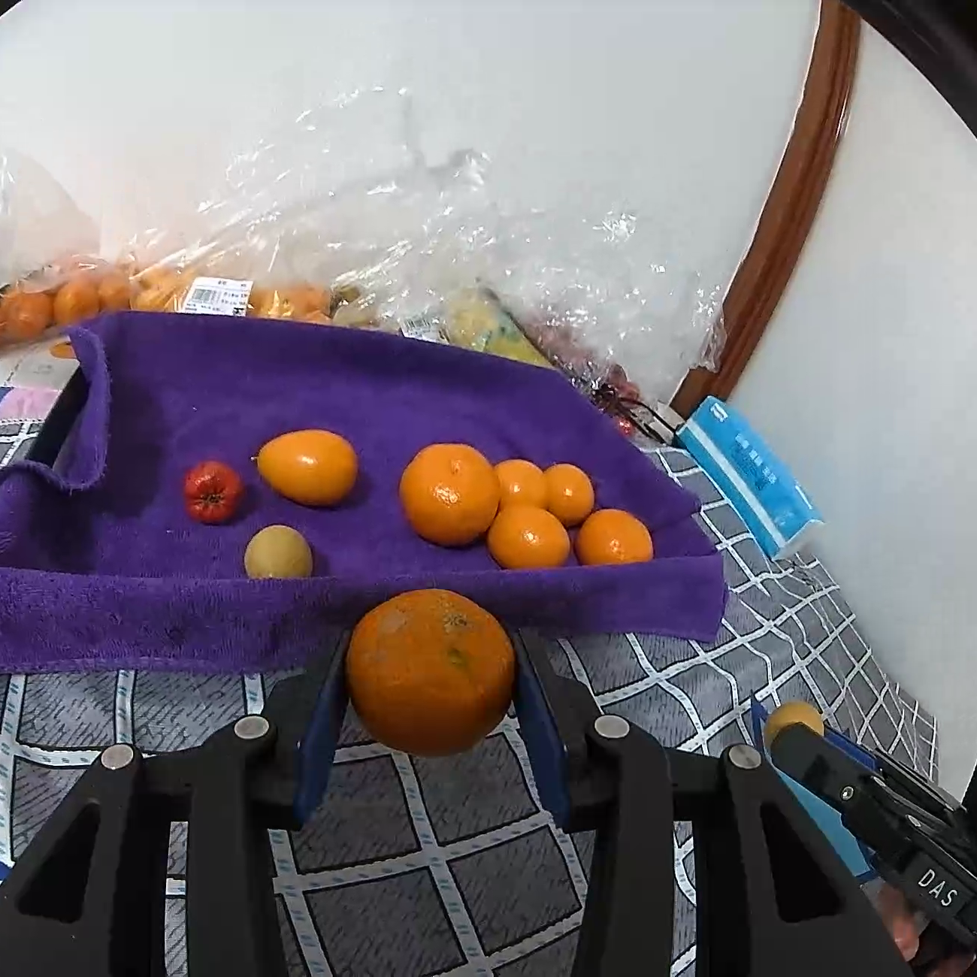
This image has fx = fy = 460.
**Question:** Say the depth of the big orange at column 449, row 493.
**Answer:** Around 18.7 cm

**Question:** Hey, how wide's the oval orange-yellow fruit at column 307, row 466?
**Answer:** Around 4.3 cm

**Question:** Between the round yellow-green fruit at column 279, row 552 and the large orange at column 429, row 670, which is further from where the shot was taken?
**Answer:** The round yellow-green fruit

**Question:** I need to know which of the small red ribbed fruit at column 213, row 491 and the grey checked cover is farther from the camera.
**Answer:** The small red ribbed fruit

